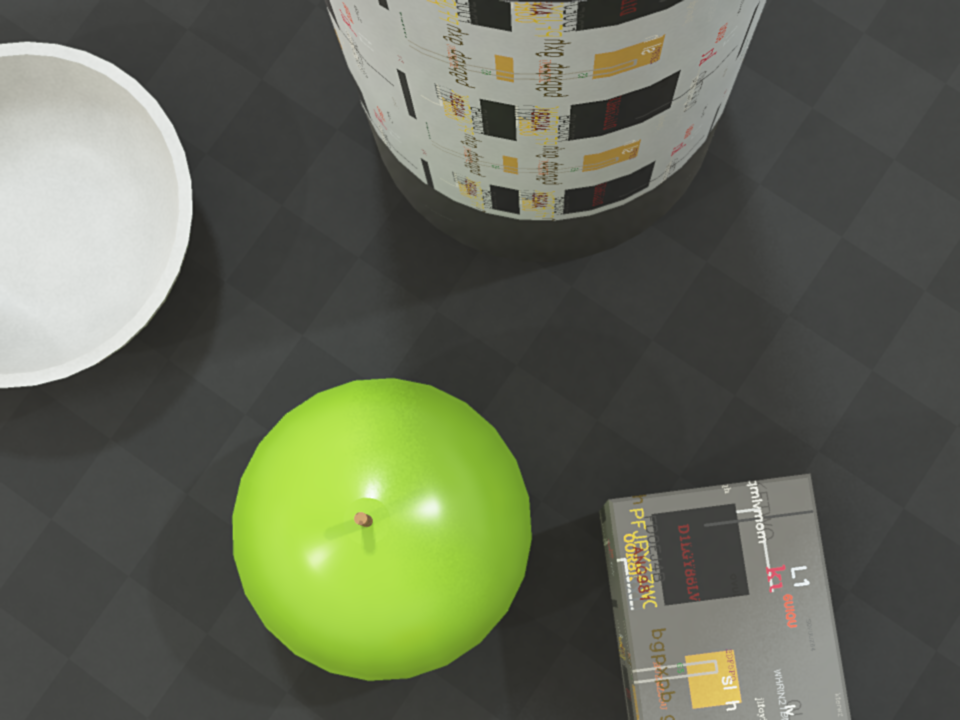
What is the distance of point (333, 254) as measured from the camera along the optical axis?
0.35 m

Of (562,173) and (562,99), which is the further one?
(562,173)

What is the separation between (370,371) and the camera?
1.126 ft

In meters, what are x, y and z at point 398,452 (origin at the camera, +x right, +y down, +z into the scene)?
(-0.016, 0.019, 0.282)

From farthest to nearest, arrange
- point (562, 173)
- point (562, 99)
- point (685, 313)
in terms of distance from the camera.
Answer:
1. point (685, 313)
2. point (562, 173)
3. point (562, 99)

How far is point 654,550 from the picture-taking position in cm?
29.0

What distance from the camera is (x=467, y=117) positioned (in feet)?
0.81

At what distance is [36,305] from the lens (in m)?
0.34

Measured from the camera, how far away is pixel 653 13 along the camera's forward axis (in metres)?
0.20

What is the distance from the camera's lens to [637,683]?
28.6cm

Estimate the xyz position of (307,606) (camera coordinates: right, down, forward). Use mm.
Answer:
(-35, 50, 281)

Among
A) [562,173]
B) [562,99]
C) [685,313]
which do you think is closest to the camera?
[562,99]

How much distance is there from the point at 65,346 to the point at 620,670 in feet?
0.50

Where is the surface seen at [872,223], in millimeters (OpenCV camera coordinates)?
(97, -34, 344)

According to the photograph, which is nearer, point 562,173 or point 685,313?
point 562,173

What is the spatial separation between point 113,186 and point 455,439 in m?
0.12

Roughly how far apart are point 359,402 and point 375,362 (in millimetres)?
53

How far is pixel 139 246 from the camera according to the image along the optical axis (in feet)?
1.13

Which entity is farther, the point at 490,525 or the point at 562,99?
the point at 490,525

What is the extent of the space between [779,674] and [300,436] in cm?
11.0

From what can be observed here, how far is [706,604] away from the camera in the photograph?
0.29 meters

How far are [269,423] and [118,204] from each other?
0.07 m

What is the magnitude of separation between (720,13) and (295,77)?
0.531 ft
